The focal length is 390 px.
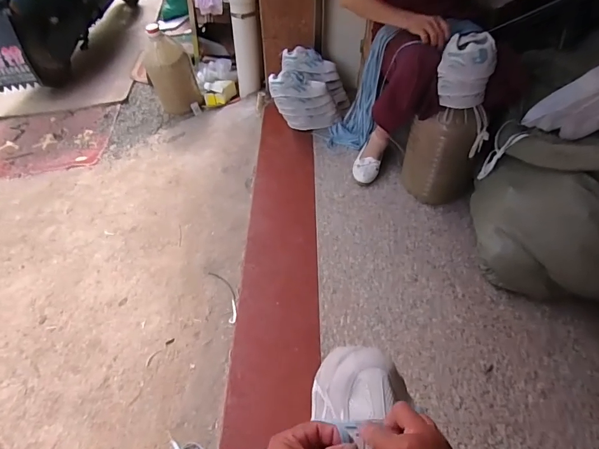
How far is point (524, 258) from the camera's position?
97.6cm

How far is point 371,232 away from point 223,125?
852 millimetres

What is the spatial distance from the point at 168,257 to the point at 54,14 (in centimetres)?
145.0

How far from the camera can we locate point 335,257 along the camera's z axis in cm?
113.2

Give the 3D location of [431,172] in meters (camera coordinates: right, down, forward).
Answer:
(0.410, -0.163, 1.217)

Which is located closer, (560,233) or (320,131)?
(560,233)

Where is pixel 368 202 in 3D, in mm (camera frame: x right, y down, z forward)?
(224, -72, 1280)

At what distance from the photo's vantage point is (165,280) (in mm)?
1148

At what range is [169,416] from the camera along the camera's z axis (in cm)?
87.2

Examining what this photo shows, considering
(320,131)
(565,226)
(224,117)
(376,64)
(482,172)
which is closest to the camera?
(565,226)

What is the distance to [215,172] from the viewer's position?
1425 mm

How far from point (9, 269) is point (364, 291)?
1.115 m

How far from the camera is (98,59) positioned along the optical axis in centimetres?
204.5

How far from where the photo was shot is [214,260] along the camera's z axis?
3.874 feet

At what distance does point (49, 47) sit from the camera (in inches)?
72.16

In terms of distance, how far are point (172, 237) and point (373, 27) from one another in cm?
100.1

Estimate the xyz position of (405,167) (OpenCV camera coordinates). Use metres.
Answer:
(0.343, -0.185, 1.272)

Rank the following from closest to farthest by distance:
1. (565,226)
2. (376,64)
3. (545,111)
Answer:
(565,226)
(545,111)
(376,64)

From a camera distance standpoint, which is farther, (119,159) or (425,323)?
(119,159)

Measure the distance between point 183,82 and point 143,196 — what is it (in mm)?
619

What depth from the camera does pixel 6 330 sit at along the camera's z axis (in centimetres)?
109.5

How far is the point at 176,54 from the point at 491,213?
1383 millimetres

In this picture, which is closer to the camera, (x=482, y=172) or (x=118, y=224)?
(x=482, y=172)
